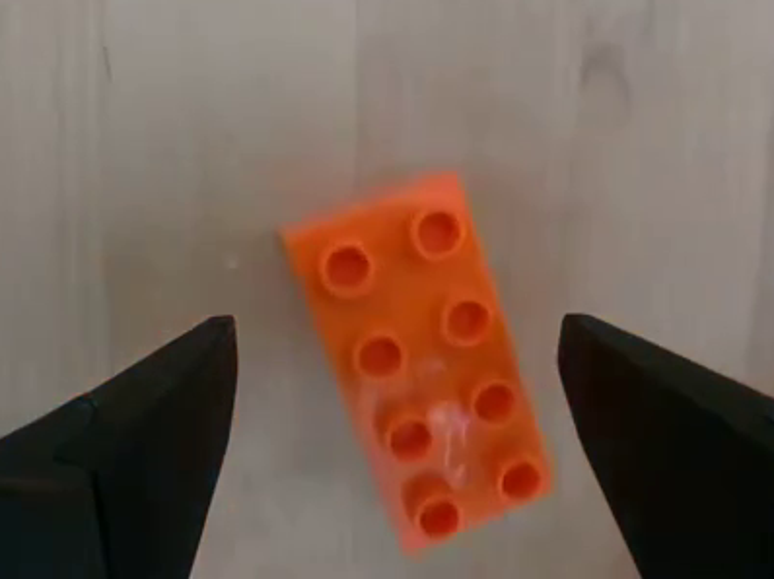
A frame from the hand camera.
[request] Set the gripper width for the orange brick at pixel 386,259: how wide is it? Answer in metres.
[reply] It measures about 0.03 m.
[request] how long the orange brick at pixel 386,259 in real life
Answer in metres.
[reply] Around 0.06 m long.
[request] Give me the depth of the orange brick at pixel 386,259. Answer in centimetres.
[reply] Looks like 10 cm.
